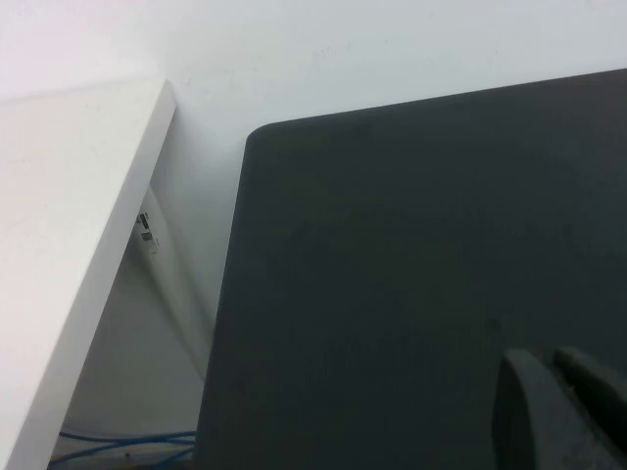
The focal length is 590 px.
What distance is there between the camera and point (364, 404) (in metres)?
0.352

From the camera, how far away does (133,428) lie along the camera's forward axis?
93.3 centimetres

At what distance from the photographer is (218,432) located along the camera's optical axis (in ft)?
1.152

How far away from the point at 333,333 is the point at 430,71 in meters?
0.345

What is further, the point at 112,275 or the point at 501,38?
the point at 501,38

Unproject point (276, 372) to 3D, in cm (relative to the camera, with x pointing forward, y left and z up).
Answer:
(37.9, 2.5, -8.4)

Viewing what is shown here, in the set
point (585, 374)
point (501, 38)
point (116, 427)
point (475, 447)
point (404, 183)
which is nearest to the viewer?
point (585, 374)

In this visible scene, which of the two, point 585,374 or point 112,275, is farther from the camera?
point 112,275

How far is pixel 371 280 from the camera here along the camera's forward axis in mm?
433

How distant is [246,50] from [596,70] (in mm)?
372

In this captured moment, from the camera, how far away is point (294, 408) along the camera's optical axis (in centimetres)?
35.6

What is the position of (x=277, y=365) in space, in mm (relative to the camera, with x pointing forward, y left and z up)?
(383, 24, -80)

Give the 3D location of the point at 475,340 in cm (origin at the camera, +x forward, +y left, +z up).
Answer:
(37.9, -10.1, -6.3)

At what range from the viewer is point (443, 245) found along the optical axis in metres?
0.452

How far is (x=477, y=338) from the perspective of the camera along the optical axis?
1.247ft

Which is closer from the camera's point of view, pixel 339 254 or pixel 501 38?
pixel 339 254

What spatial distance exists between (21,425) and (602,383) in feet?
1.053

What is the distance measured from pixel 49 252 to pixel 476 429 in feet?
1.035

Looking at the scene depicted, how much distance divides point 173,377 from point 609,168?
2.053ft

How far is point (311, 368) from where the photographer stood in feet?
1.239

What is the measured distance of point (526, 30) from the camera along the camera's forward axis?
0.607 meters

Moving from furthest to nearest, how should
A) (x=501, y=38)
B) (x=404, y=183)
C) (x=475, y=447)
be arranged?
(x=501, y=38)
(x=404, y=183)
(x=475, y=447)

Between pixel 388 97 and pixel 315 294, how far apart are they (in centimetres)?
29.2
